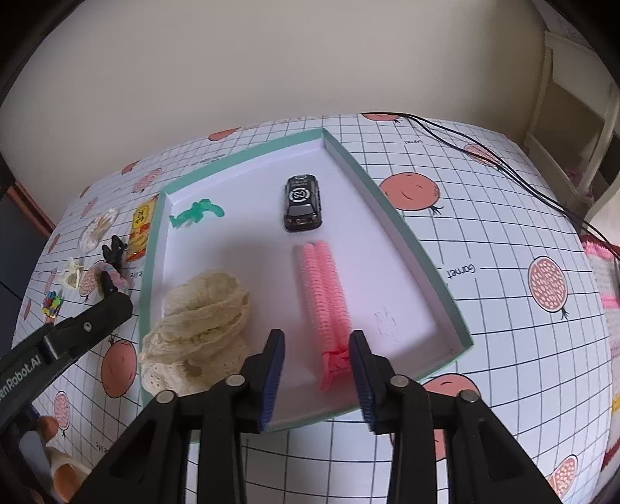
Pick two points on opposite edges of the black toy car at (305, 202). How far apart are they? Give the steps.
Real size ≈ 3.2 cm
Opposite edges: (284, 204), (320, 202)
Size in the image = sqrt((320 - 284)^2 + (204 - 202)^2) = 36 px
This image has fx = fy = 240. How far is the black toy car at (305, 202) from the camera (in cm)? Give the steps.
Depth = focal length * real size / size in the image = 240 * 3.2 / 36 = 21.3 cm
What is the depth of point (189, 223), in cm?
24.8
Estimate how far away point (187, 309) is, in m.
0.16
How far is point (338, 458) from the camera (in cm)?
12.1
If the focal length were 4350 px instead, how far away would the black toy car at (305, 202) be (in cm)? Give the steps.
Depth = focal length * real size / size in the image = 4350 * 3.2 / 36 = 386.7 cm
